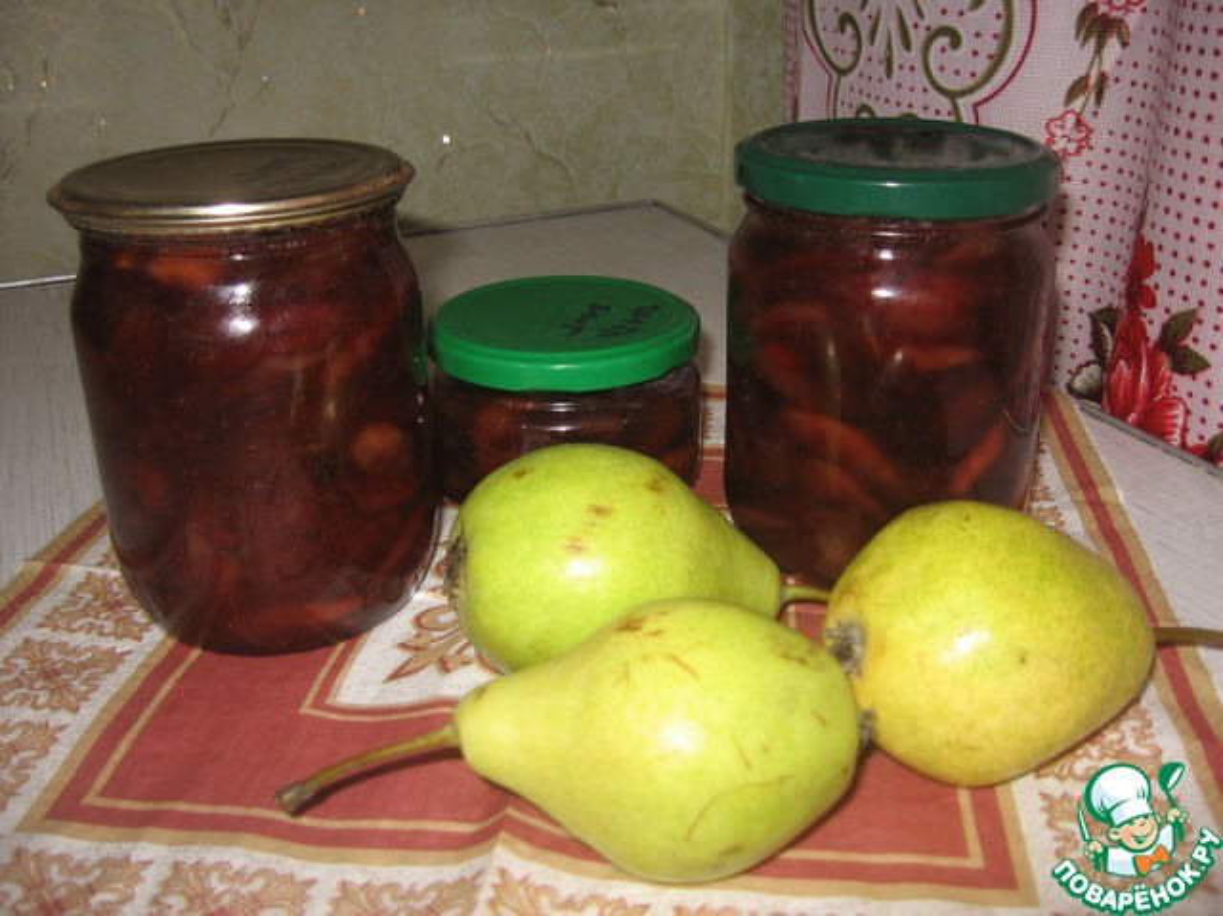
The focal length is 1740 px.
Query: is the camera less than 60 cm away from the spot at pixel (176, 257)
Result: yes
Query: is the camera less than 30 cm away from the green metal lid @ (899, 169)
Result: no
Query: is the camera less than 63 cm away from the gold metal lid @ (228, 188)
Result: yes
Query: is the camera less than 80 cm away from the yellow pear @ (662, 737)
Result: yes
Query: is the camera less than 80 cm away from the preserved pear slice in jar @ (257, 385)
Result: yes
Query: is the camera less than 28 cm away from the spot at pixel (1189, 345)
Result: no
